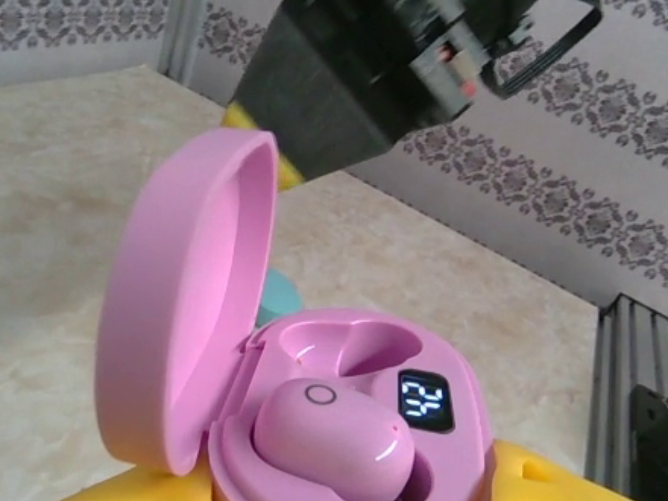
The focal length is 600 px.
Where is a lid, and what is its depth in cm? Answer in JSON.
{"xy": [192, 261], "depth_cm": 6.2}
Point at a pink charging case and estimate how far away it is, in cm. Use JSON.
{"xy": [189, 372], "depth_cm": 8.7}
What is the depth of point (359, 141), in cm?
20.0
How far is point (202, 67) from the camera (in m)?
0.916
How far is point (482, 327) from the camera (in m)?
0.602
